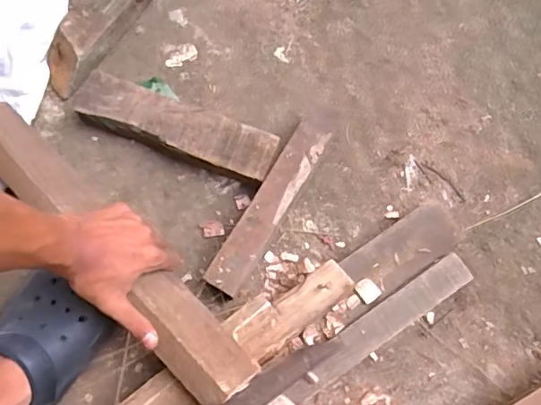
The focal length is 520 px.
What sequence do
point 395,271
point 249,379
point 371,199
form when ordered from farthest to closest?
1. point 371,199
2. point 395,271
3. point 249,379

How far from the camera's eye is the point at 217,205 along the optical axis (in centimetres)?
66.6

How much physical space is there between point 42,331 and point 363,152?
43.2 centimetres

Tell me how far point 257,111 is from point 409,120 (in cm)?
20.0

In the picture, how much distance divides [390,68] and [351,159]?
138mm

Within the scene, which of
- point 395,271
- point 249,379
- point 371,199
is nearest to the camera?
point 249,379

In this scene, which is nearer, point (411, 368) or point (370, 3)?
point (411, 368)

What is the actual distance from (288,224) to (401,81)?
0.807ft

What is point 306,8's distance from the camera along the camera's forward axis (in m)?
0.729

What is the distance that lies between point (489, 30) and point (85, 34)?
21.23 inches

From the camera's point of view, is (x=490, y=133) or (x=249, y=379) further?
(x=490, y=133)

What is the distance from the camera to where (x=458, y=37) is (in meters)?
0.713

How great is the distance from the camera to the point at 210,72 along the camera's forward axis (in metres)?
0.702

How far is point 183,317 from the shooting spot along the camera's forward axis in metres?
0.517

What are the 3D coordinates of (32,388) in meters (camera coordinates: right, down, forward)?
(-0.241, 0.188, 0.532)

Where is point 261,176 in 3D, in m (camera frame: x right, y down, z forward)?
(-0.011, -0.030, 0.624)

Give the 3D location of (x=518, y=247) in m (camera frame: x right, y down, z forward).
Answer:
(0.302, 0.055, 0.639)

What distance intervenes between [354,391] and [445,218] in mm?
228

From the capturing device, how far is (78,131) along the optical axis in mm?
690

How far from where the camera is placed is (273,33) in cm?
71.6

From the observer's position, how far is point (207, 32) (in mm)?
718

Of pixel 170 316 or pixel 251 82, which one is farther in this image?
pixel 251 82

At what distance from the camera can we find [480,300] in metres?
0.634
